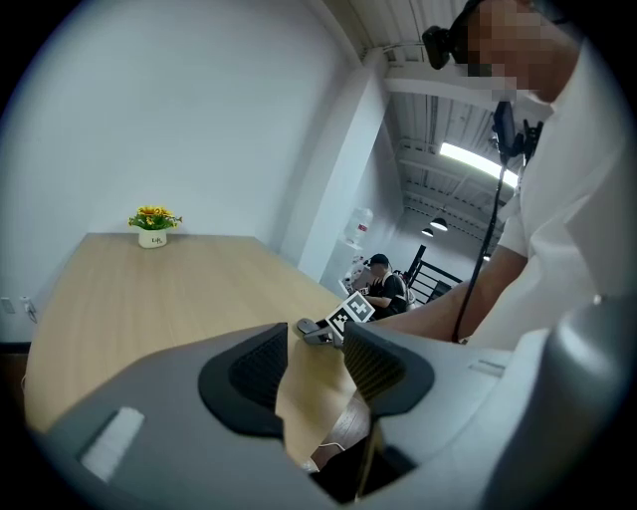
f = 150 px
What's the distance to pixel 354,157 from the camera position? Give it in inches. 47.7
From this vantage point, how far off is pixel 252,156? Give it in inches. 30.6
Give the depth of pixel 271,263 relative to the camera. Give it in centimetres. 76.7
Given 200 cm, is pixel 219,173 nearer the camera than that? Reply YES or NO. YES
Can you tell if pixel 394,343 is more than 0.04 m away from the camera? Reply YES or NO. YES
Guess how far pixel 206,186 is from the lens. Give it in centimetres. 65.0
